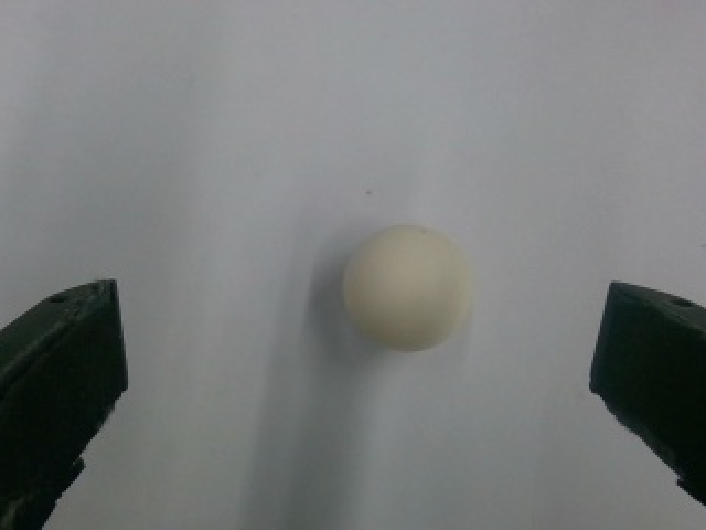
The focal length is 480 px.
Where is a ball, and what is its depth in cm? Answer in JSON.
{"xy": [407, 288], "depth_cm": 14.0}
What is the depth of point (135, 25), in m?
0.194
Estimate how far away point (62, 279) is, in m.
0.181
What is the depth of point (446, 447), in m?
0.172
